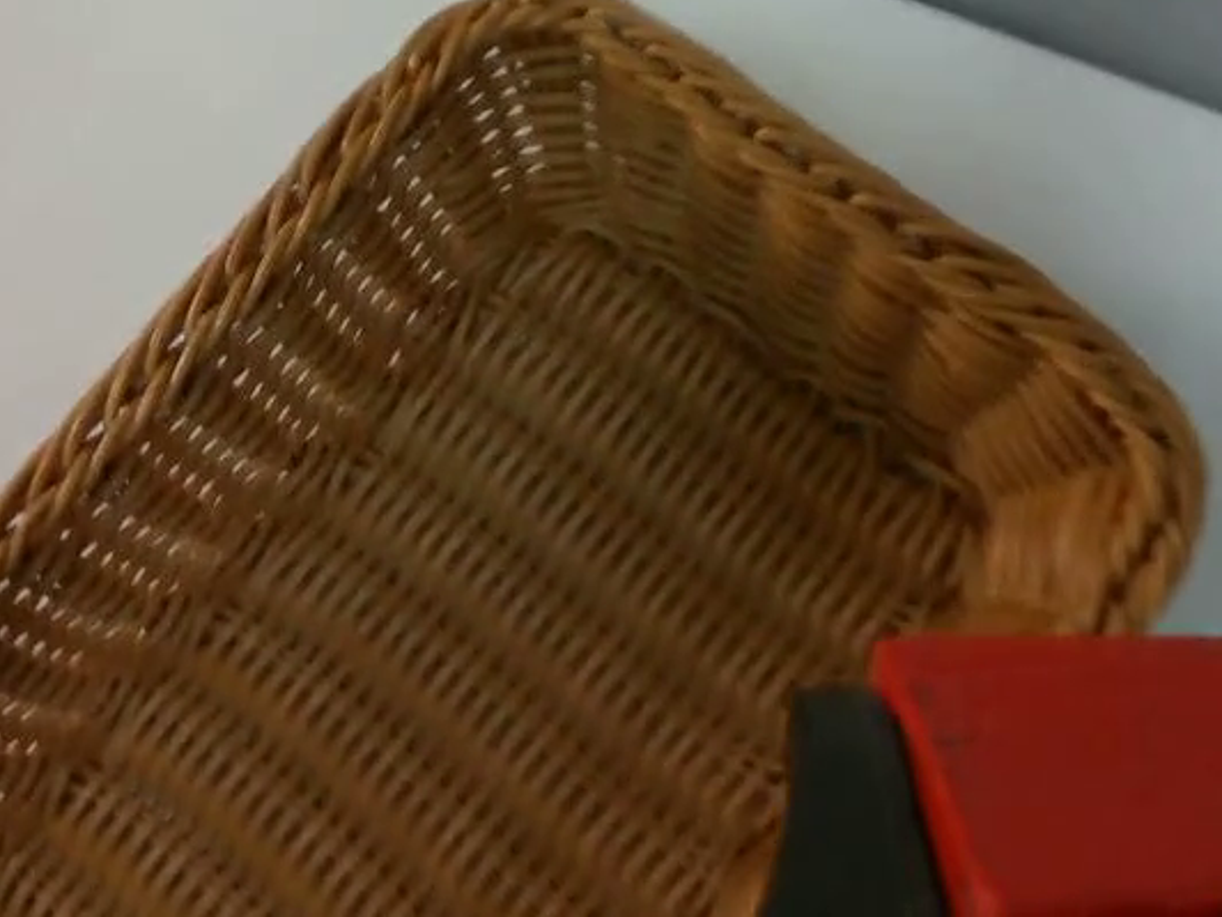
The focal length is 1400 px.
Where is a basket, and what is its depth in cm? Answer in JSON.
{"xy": [584, 405], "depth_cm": 33.9}
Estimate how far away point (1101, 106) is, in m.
0.36
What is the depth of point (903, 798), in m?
0.10
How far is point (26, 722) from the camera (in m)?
0.31
